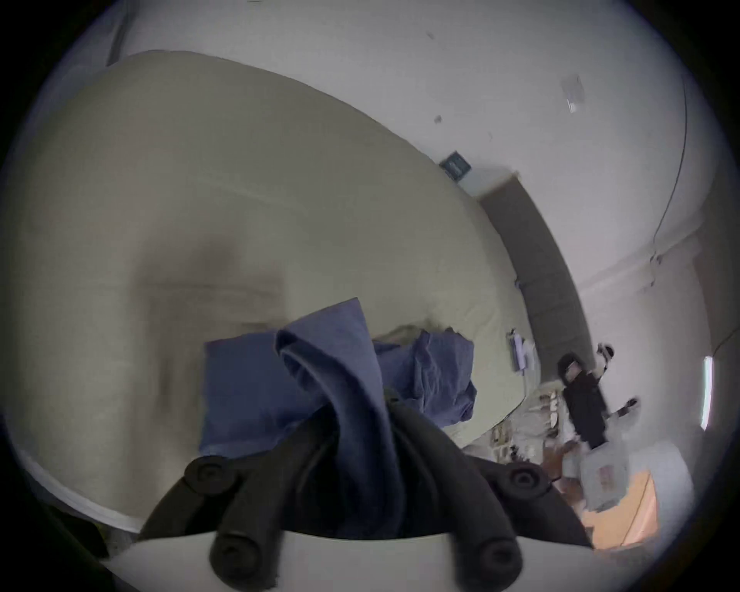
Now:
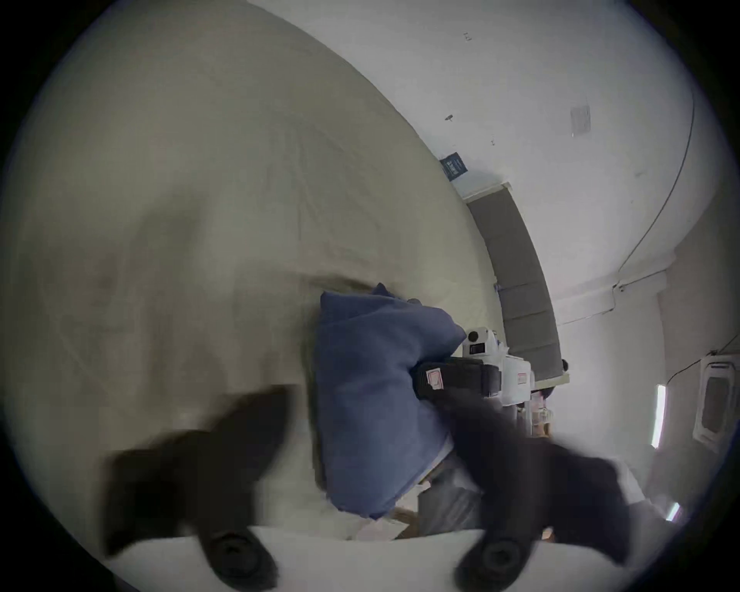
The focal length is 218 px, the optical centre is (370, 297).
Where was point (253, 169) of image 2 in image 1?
[209, 254]
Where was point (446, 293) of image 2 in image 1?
[425, 307]
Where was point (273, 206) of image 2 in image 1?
[223, 277]
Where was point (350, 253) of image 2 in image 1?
[289, 297]
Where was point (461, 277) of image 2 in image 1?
[456, 285]
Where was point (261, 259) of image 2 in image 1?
[216, 316]
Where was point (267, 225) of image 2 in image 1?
[219, 293]
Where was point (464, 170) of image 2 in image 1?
[468, 168]
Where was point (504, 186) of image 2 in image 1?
[514, 176]
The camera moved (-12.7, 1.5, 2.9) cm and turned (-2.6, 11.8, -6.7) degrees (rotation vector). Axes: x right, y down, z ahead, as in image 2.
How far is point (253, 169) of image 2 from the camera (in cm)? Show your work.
Match in image 1: (209, 254)
Lens distortion: too large to triangulate
Depth: about 13.0 cm
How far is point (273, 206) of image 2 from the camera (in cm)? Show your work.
Match in image 1: (223, 277)
Lens distortion: too large to triangulate
Depth: about 13.9 cm
